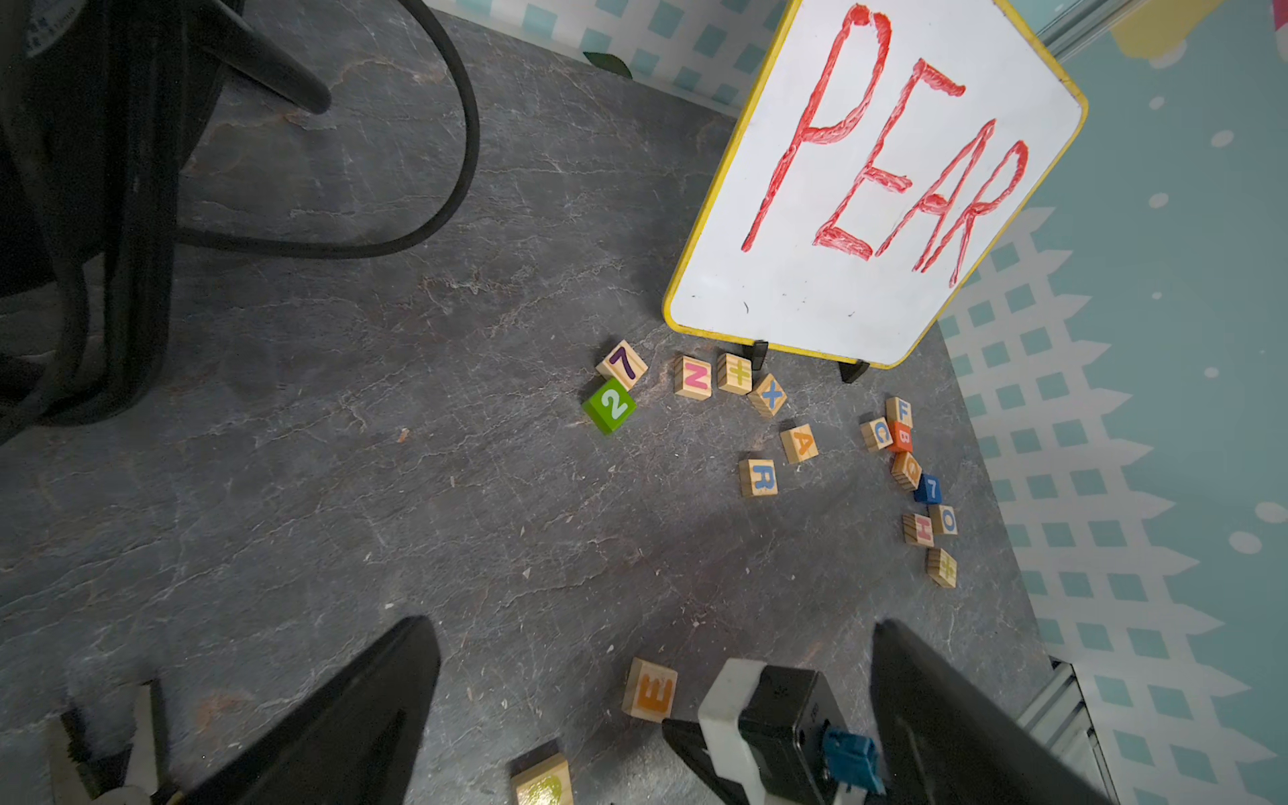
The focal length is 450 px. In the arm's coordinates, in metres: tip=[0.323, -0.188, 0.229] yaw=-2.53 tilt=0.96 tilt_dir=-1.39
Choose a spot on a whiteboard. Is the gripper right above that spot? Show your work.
Whiteboard: at (932, 138)
Spot straight below the gripper: (466, 602)
Gap right in the image ~ 0.276 m
Gap up in the image ~ 0.318 m
Image right, in the arm's axes = (cos(yaw), sin(yaw)) = (cos(-2.53), sin(-2.53)) = (-0.819, -0.574)
Image up, in the arm's axes = (-sin(yaw), cos(yaw)) = (0.574, -0.819)
Move = gap right * image right + gap up * image up = 0.276 * (-0.819, -0.574) + 0.318 * (0.574, -0.819) = (-0.044, -0.419) m
Target = tip + move = (0.323, -0.188) + (-0.044, -0.419) = (0.279, -0.607) m
Length of the move = sqrt((-0.044)**2 + (-0.419)**2) = 0.421 m
Lined up (within 0.02 m)? 0.421 >= 0.02, so no
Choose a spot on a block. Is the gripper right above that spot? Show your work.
Block: at (651, 680)
Spot straight below the gripper: (466, 602)
Gap right in the image ~ 0.121 m
Gap up in the image ~ -0.047 m
Image right, in the arm's axes = (cos(yaw), sin(yaw)) = (cos(-2.53), sin(-2.53)) = (-0.819, -0.574)
Image up, in the arm's axes = (-sin(yaw), cos(yaw)) = (0.574, -0.819)
Move = gap right * image right + gap up * image up = 0.121 * (-0.819, -0.574) + (-0.047) * (0.574, -0.819) = (-0.126, -0.031) m
Target = tip + move = (0.323, -0.188) + (-0.126, -0.031) = (0.197, -0.219) m
Length of the move = sqrt((-0.126)**2 + (-0.031)**2) = 0.130 m
Lined up (within 0.02 m)? 0.130 >= 0.02, so no
